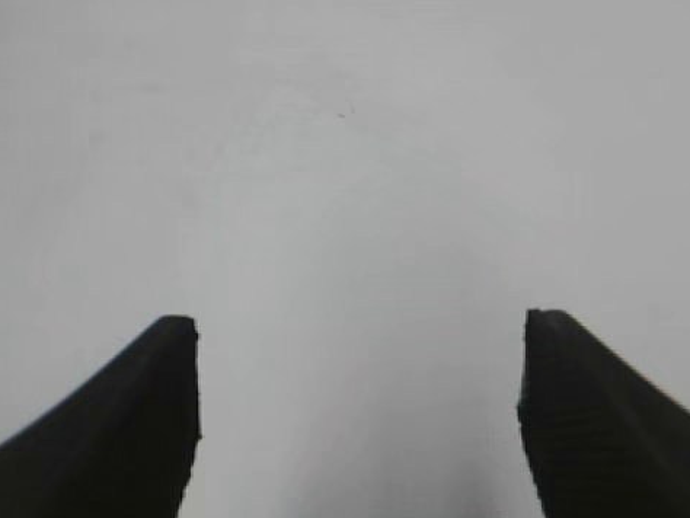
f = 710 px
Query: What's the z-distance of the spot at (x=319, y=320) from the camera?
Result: 38.4 centimeters
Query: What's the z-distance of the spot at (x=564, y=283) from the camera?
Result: 39.9 centimeters
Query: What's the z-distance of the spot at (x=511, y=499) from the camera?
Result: 33.4 centimeters
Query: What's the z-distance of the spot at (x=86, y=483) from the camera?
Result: 7.8 centimeters
